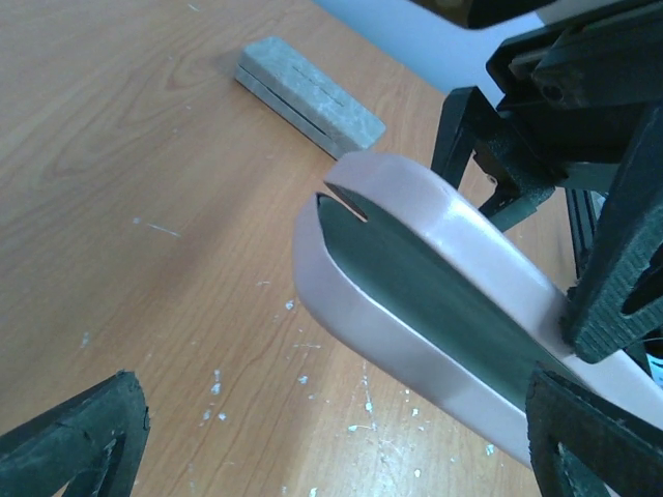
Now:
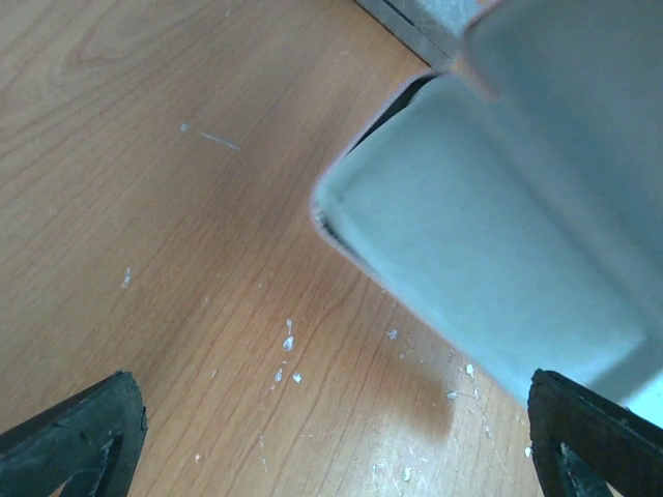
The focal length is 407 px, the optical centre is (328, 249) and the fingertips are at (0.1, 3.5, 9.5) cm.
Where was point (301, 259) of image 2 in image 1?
[228, 322]
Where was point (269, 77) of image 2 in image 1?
[208, 178]
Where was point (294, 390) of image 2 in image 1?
[219, 427]
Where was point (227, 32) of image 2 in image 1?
[174, 145]
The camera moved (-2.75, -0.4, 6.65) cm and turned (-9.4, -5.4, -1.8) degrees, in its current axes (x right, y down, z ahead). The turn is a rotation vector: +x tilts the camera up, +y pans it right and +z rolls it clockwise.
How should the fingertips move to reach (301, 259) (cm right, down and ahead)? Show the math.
In image 1: (228, 322)
Lens distortion: small
Corrected for the turn = (228, 322) rotated by (9.4, 5.4, 1.8) degrees = (268, 251)
Parallax in x = 268 - 301 = -33 px
Pixels from centre = 268 - 328 = -60 px
Depth = (focal length * move right - pixels from centre * move ahead) / parallax = (407 * (-2.75) - (-60) * 6.65) / (-33) = (-1119.25 - (-399)) / (-33) = -720.25 / (-33) = 21.8 cm
Right of the camera = (x - centre x) * depth / focal length = (301 - 328) * 21.8 / 407 = -1.4 cm
Down from the camera = (y - centre y) * depth / focal length = (259 - 249) * 21.8 / 407 = 0.5 cm
Offset = (right, down, depth) - fingertips = (-1.4, 0.5, 21.8) - (0.1, 3.5, 9.5) = (-1.5, -3.0, 12.3) cm
Would closing now pinch that exact spot? no
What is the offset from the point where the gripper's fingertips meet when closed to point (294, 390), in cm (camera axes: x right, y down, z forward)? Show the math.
In image 1: (219, 427)
Lens distortion: small
Corrected for the turn = (219, 427) rotated by (9.4, 5.4, 1.8) degrees = (260, 347)
Parallax in y = 347 - 390 = -43 px
Pixels from centre = 347 - 249 = 98 px
Depth = (focal length * move down - pixels from centre * move ahead) / parallax = (407 * (-0.4) - 98 * 6.65) / (-43) = (-162.8 - 651.7) / (-43) = -814.5 / (-43) = 18.9 cm
Right of the camera = (x - centre x) * depth / focal length = (294 - 328) * 18.9 / 407 = -1.6 cm
Down from the camera = (y - centre y) * depth / focal length = (390 - 249) * 18.9 / 407 = 6.5 cm
Offset = (right, down, depth) - fingertips = (-1.6, 6.5, 18.9) - (0.1, 3.5, 9.5) = (-1.7, 3.0, 9.4) cm
Would closing now pinch that exact spot? no
